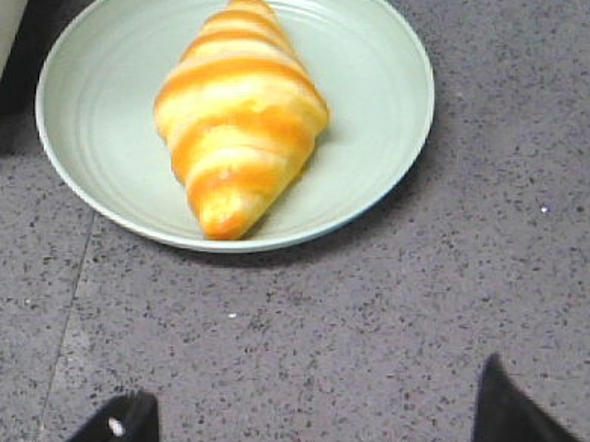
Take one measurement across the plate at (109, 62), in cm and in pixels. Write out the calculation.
Real size ≈ 19.2 cm
Edges: (37, 104), (433, 104)
Apparent size = 433 - 37 = 396 px
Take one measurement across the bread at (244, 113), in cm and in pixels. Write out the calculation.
Real size ≈ 7.3 cm
Edges: (171, 155), (308, 77)
Apparent size = √((308 - 171)² + (155 - 77)²) = 158 px
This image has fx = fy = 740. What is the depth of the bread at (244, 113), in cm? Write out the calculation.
Distance from the camera = focal length · real size / apparent size = 740 · 7.3 / 158 = 34.2 cm
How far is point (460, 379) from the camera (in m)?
0.316
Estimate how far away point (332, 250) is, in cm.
35.1
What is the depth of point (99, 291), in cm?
33.9
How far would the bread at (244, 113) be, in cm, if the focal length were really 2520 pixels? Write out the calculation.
Distance from the camera = focal length · real size / apparent size = 2520 · 7.3 / 158 = 116.4 cm
